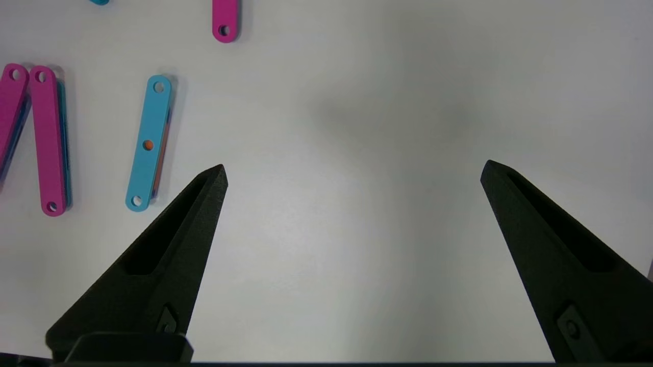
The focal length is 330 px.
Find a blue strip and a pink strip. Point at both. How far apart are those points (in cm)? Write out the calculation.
Blue strip: pixel (157, 98), depth: about 27.9 cm
Pink strip: pixel (42, 88), depth: about 27.9 cm
Offset in the image plane: about 9.9 cm
Depth offset = 27.9 - 27.9 = 0.0 cm
Straight-line distance = sqrt(offset in the image plane^2 + depth offset^2) = sqrt(9.9^2 + 0.0^2) = 9.9 cm
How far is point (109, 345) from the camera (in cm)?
6.1
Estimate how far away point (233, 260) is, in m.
0.31
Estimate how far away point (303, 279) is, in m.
0.31
